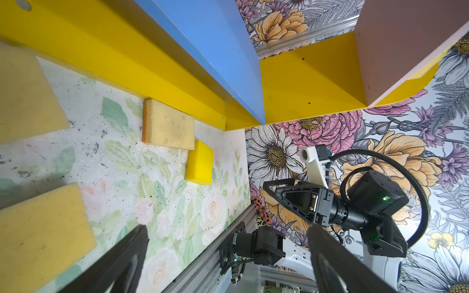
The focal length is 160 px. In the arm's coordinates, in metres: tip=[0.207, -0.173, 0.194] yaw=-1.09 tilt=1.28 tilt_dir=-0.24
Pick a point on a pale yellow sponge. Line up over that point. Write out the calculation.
Pale yellow sponge: at (46, 232)
Spot straight below the gripper: (68, 223)
Gap right in the picture ≈ -0.015 m
Gap up in the picture ≈ -0.005 m
Picture right, in the arm's axes = (cos(yaw), sin(yaw)) = (cos(-1.09), sin(-1.09)) = (0.462, -0.887)
Picture up, in the arm's axes = (-sin(yaw), cos(yaw)) = (0.887, 0.462)
Move = gap right × picture right + gap up × picture up = -0.015 × (0.462, -0.887) + (-0.005) × (0.887, 0.462) = (-0.011, 0.011) m
New position = tip + move = (0.207, -0.173) + (-0.011, 0.011) = (0.196, -0.162) m
Length of the move = √((-0.011)² + 0.011²) = 0.016 m
Lined up before moving (within 0.02 m)? 0.016 < 0.02, so yes
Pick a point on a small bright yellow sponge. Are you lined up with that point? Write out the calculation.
Small bright yellow sponge: at (197, 169)
Spot straight below the gripper: (68, 223)
Gap right in the picture ≈ 0.203 m
Gap up in the picture ≈ 0.082 m
Picture right, in the arm's axes = (cos(yaw), sin(yaw)) = (cos(-1.09), sin(-1.09)) = (0.462, -0.887)
Picture up, in the arm's axes = (-sin(yaw), cos(yaw)) = (0.887, 0.462)
Move = gap right × picture right + gap up × picture up = 0.203 × (0.462, -0.887) + 0.082 × (0.887, 0.462) = (0.167, -0.142) m
New position = tip + move = (0.207, -0.173) + (0.167, -0.142) = (0.374, -0.315) m
Length of the move = √(0.167² + (-0.142)²) = 0.219 m
Lined up (within 0.02 m)? 0.219 ≥ 0.02, so no
